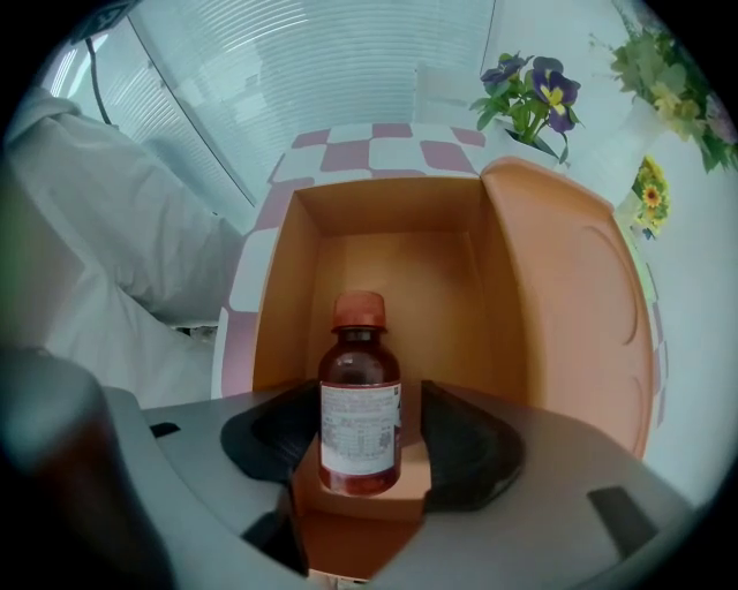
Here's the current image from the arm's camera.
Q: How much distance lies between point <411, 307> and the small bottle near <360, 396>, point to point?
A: About 7.1 centimetres, straight-line.
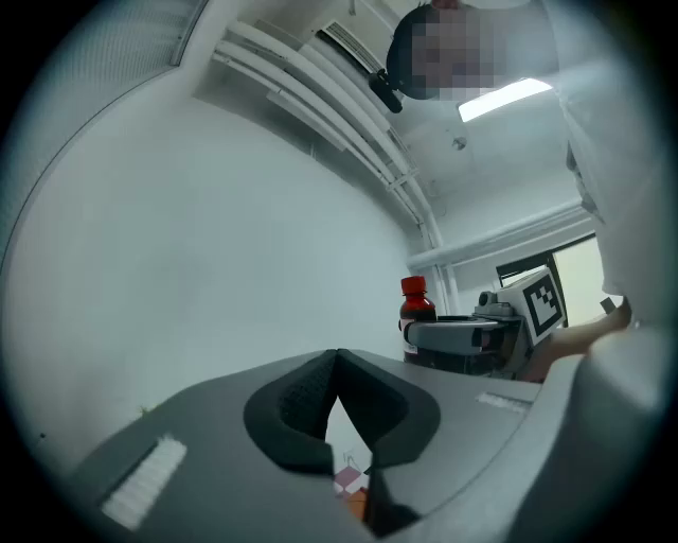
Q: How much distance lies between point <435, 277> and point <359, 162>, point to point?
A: About 163.1 centimetres, straight-line.
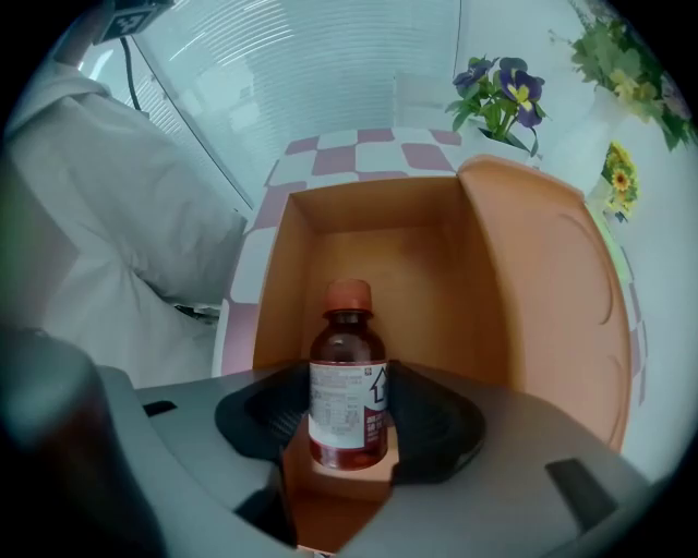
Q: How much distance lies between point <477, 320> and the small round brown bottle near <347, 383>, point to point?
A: About 9.5 centimetres, straight-line.
